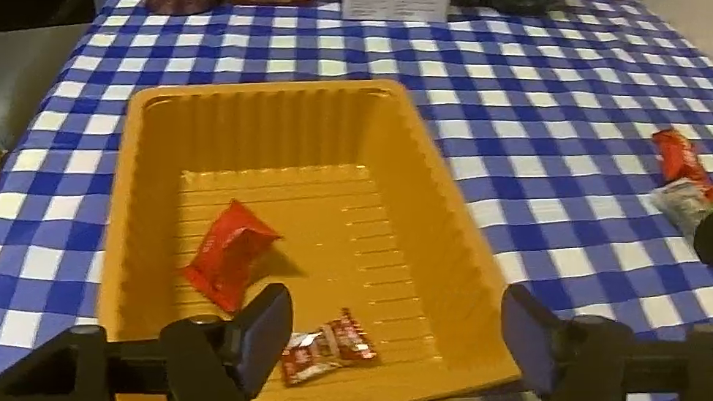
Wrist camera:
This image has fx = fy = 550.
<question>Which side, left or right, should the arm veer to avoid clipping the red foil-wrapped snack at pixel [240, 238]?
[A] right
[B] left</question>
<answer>[A] right</answer>
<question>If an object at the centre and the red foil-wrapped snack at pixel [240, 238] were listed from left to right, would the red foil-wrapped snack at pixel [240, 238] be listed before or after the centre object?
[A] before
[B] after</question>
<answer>[A] before</answer>
